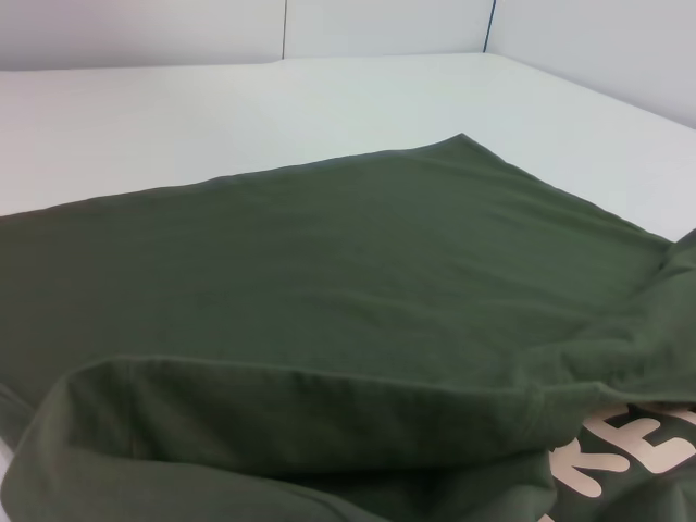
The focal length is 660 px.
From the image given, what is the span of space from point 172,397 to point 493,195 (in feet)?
1.24

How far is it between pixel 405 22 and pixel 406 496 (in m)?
0.82

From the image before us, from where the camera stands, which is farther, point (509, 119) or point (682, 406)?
point (509, 119)

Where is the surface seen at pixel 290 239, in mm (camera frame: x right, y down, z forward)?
(-35, -18, 460)

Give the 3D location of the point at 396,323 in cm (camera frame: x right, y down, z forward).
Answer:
(3.3, 3.4, 38.7)

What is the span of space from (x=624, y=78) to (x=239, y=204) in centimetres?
65.3

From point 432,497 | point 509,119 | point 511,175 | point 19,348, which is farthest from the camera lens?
point 509,119

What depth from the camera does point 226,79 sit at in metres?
0.77

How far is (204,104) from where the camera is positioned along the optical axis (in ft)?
2.25

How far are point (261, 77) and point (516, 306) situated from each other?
1.641ft

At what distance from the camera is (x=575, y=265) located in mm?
477

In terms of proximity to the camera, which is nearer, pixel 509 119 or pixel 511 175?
pixel 511 175

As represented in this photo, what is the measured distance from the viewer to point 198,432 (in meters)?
0.27

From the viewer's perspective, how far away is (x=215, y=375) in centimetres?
27.1

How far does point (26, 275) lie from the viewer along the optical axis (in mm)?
385

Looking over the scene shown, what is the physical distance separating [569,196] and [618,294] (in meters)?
0.17

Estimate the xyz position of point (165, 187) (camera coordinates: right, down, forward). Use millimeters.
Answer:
(-133, -59, 508)

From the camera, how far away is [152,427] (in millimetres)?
272

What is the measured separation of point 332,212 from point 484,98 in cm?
42.4

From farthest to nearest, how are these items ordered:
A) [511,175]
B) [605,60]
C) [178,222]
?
[605,60] > [511,175] > [178,222]

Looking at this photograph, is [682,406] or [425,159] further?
[425,159]

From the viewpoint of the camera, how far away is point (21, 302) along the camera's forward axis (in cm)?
36.3

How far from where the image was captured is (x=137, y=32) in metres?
0.76
